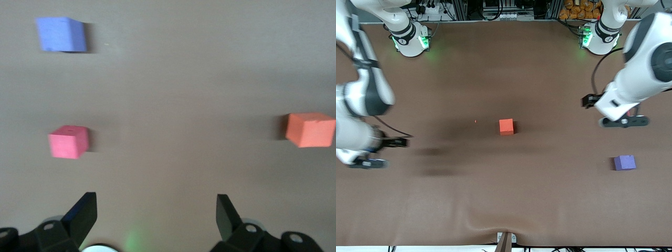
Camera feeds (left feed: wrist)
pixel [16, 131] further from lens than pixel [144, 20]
Yes
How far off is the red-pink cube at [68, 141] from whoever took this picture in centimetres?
About 45.9cm
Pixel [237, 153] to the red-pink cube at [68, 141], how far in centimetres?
About 40.3cm
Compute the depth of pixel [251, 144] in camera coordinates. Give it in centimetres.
About 49.7cm
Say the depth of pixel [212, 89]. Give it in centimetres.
About 45.8cm
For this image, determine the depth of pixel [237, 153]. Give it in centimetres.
About 50.8cm
